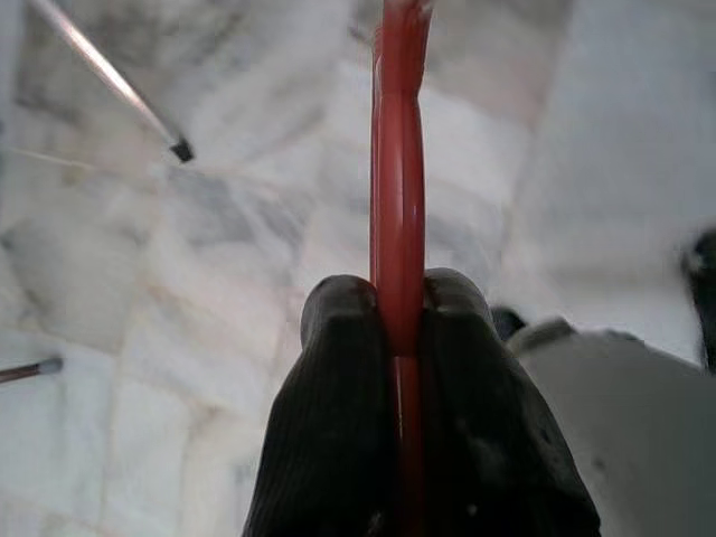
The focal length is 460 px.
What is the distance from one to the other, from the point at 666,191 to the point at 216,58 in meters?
0.697

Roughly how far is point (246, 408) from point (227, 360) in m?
0.079

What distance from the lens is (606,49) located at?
61.0cm

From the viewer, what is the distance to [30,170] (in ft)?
2.782

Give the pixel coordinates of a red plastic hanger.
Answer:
[399,168]

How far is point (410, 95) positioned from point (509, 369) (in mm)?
47

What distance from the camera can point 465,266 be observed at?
0.632 meters

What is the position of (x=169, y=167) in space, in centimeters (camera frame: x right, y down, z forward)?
(-31.9, -17.2, 76.2)

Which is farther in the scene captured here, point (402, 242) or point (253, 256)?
point (253, 256)

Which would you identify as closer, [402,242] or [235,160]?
[402,242]

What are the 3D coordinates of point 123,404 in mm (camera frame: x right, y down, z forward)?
(-397, 224, 764)

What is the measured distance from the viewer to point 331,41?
27.46 inches

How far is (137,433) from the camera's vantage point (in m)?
0.754

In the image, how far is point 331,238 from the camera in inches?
26.68

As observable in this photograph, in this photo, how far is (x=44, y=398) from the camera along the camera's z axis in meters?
0.813

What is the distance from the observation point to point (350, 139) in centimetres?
67.9

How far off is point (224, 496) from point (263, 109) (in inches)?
23.80

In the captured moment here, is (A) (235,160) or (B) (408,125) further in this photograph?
(A) (235,160)
